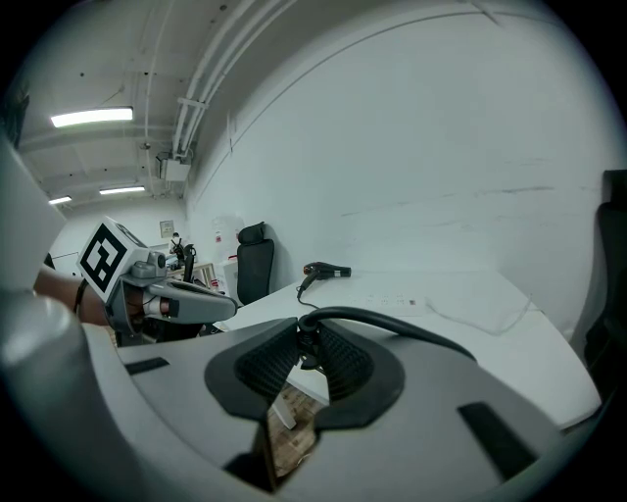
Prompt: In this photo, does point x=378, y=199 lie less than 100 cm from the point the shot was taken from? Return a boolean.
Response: True

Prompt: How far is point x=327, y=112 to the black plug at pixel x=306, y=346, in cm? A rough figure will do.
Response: Approximately 104 cm.

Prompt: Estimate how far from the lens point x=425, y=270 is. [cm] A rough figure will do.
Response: Approximately 54 cm.

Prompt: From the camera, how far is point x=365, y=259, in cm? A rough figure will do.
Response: Approximately 71 cm.

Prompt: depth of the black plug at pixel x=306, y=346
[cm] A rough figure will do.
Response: Approximately 10 cm.

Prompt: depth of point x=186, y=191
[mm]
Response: Approximately 3633 mm.

